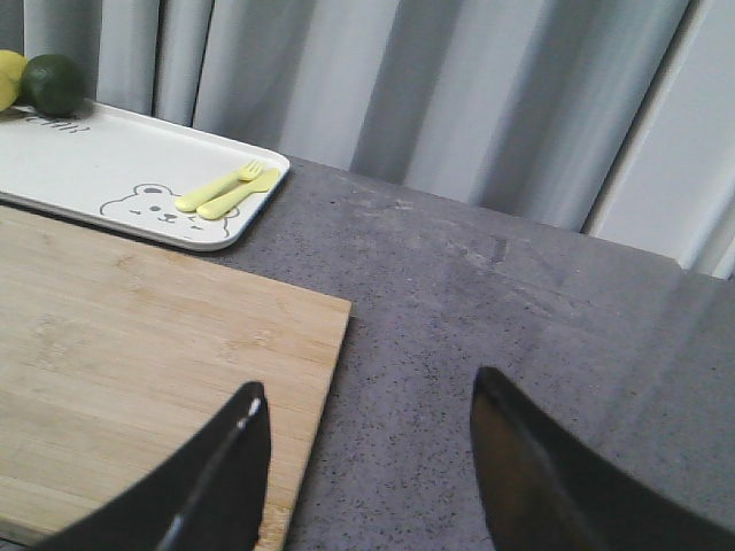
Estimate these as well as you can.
Of the surface at [345, 313] and the surface at [332, 79], the lower depth value goes to the surface at [345, 313].
The camera sees the surface at [289, 26] at a depth of twenty-eight inches.
From the look of it, the surface at [216, 52] is twenty-eight inches from the camera.
Compared with the surface at [161, 357], the surface at [572, 279] is farther from the lens by eleven inches.
In the real scene, the surface at [572, 279] and the surface at [730, 35] are separated by twelve inches, point to point.
The camera is separated from the surface at [730, 35] by twenty-four inches.
